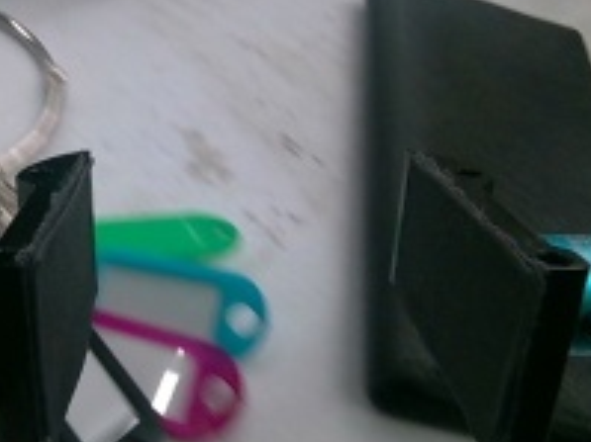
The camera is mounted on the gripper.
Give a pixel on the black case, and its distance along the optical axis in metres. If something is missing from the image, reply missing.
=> (494, 120), 0.230 metres
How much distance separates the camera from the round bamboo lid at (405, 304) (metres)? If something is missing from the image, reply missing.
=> missing
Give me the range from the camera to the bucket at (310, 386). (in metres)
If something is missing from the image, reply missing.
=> missing
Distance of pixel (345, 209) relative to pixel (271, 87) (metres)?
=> 0.055 metres
